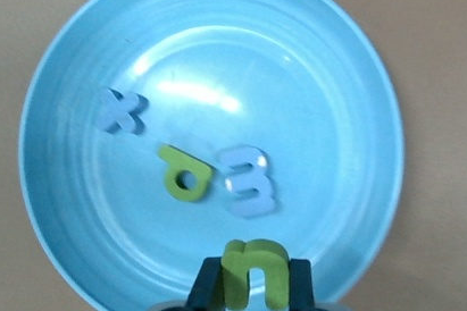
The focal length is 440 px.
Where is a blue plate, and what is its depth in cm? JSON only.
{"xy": [291, 49], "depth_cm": 23.7}
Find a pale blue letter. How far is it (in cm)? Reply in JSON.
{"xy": [247, 182], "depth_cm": 23.7}
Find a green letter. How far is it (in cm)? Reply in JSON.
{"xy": [184, 175], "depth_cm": 24.3}
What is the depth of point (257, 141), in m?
0.24
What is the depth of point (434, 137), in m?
0.24
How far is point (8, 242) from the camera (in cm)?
26.0
